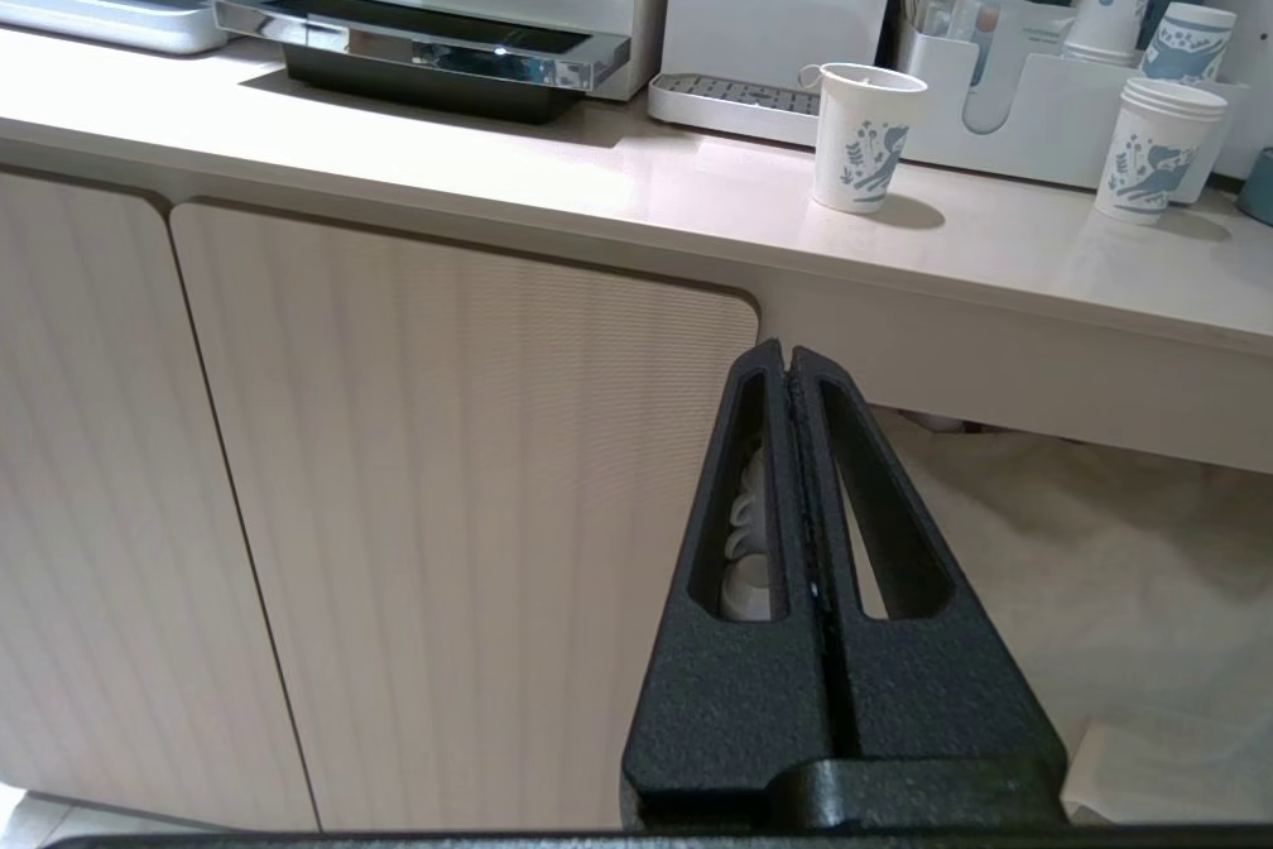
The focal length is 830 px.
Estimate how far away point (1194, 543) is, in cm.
79.0
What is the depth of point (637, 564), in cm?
67.9
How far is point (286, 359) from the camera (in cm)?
60.9
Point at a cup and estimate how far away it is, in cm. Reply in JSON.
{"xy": [1172, 110], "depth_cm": 62.1}
